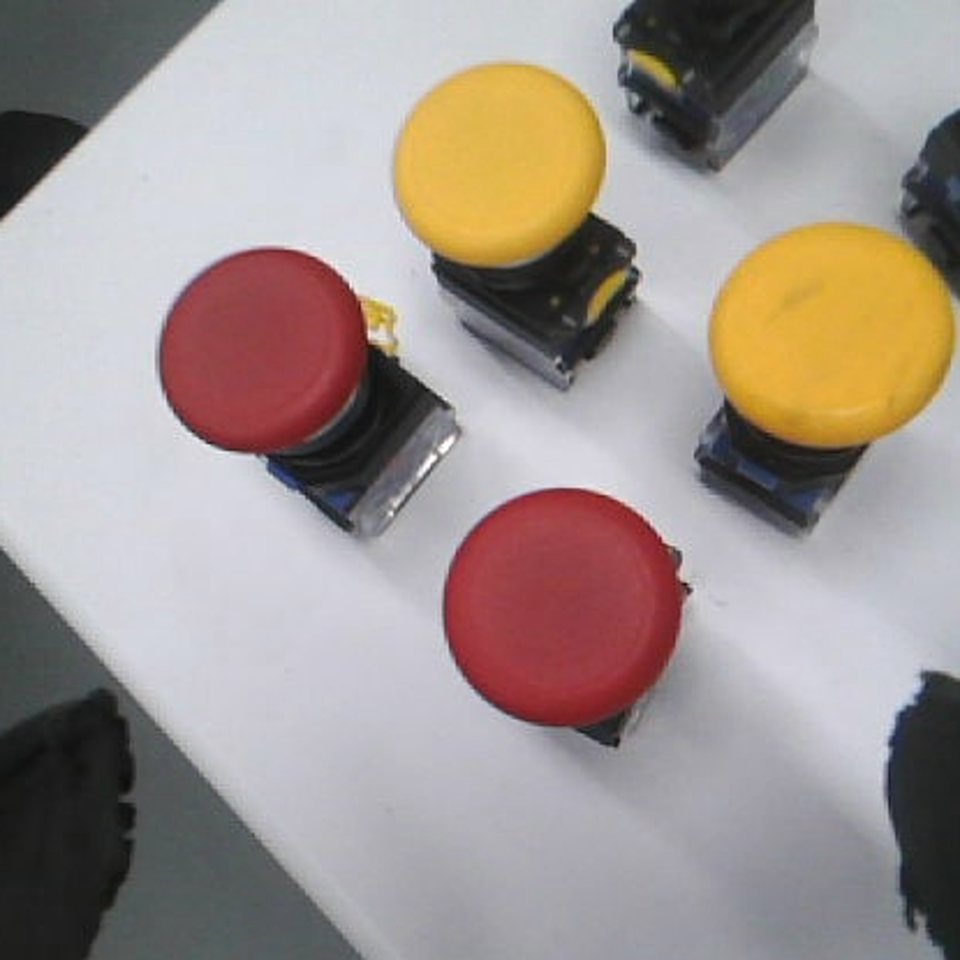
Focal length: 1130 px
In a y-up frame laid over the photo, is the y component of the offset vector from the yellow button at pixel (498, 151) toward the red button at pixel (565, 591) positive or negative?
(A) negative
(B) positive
(A) negative
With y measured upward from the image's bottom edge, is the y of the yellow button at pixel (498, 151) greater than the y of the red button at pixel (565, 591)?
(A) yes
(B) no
(A) yes
